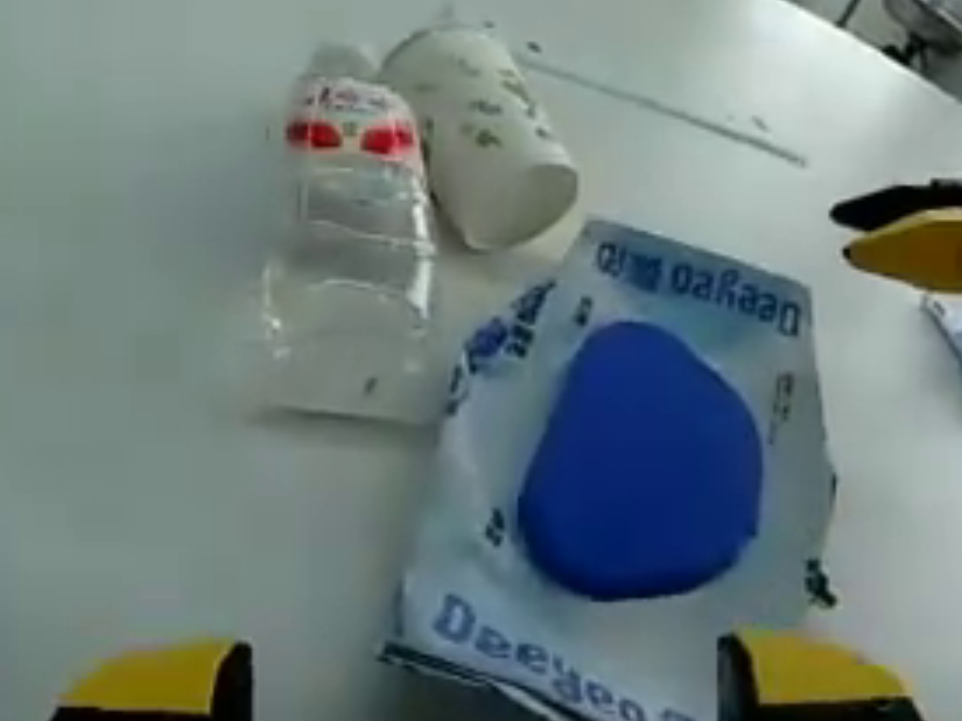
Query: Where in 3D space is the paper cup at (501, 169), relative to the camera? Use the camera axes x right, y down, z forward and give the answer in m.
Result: (0.006, -0.057, 0.274)
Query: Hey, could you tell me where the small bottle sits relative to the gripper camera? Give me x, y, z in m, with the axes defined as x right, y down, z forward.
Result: (-0.039, -0.018, 0.214)
